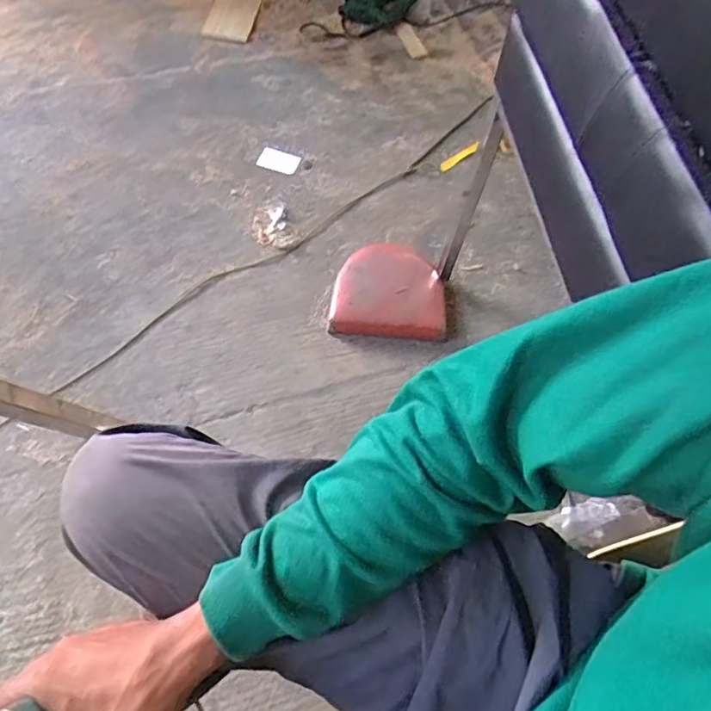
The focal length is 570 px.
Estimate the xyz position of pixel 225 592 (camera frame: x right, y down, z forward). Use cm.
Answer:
(-8.2, 15.0, 36.1)

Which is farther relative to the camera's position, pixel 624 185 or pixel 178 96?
pixel 178 96

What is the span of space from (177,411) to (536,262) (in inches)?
33.77

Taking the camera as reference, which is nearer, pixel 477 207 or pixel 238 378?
pixel 238 378

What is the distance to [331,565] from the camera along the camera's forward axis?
36.1 cm

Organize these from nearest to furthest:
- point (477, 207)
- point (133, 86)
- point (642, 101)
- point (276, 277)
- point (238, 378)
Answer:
point (642, 101) → point (238, 378) → point (276, 277) → point (477, 207) → point (133, 86)

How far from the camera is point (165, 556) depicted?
16.01 inches

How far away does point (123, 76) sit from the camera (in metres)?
1.594

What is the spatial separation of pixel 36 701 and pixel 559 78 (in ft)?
2.385

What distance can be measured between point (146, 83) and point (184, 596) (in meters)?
1.613

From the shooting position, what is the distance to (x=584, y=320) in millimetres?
317

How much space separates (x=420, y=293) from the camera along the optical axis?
4.067 feet

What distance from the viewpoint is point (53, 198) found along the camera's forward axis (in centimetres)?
137.8

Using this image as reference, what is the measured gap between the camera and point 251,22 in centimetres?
180.3

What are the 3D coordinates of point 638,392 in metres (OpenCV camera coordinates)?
(0.141, 0.018, 0.285)

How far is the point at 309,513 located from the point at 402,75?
5.356 feet

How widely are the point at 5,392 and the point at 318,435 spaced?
615 mm

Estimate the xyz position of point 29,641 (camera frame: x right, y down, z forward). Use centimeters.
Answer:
(-52.6, 46.2, 92.4)

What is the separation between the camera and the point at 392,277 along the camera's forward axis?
1.230 m

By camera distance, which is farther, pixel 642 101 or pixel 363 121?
pixel 363 121

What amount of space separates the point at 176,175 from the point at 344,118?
50.7 cm

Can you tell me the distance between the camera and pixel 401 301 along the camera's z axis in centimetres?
120.7

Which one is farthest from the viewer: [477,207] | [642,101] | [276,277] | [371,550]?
[477,207]
